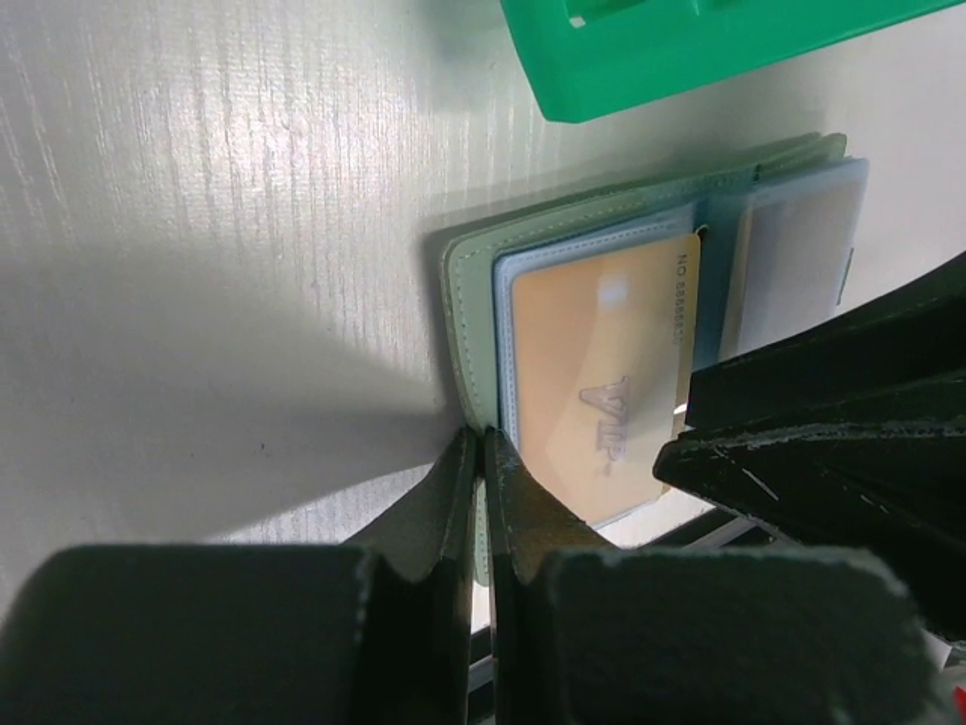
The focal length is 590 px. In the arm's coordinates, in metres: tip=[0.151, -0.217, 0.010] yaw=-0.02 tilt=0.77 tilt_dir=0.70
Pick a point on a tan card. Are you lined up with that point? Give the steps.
Tan card: at (606, 320)
Spot straight below the gripper: (474, 435)
Gap right in the image ~ 0.032 m
Gap up in the image ~ 0.028 m
Image right, in the arm's axes = (cos(yaw), sin(yaw)) = (cos(-0.02), sin(-0.02)) = (1.000, -0.020)
Image up, in the arm's axes = (-sin(yaw), cos(yaw)) = (0.020, 1.000)
Move = gap right * image right + gap up * image up = 0.032 * (1.000, -0.020) + 0.028 * (0.020, 1.000) = (0.033, 0.027) m
Goal = tip + move = (0.151, -0.217) + (0.033, 0.027) = (0.184, -0.190) m
Distance to move = sqrt(0.033**2 + 0.027**2) = 0.043 m
Lined up (within 0.02 m)? 0.043 >= 0.02, so no
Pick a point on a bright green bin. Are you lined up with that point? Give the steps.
Bright green bin: at (598, 56)
Spot straight below the gripper: (474, 435)
Gap right in the image ~ -0.001 m
Gap up in the image ~ 0.084 m
Image right, in the arm's axes = (cos(yaw), sin(yaw)) = (cos(-0.02), sin(-0.02)) = (1.000, -0.020)
Image up, in the arm's axes = (-sin(yaw), cos(yaw)) = (0.020, 1.000)
Move = gap right * image right + gap up * image up = -0.001 * (1.000, -0.020) + 0.084 * (0.020, 1.000) = (0.001, 0.084) m
Goal = tip + move = (0.151, -0.217) + (0.001, 0.084) = (0.152, -0.133) m
Distance to move = sqrt(0.001**2 + 0.084**2) = 0.084 m
Lined up (within 0.02 m)? 0.084 >= 0.02, so no
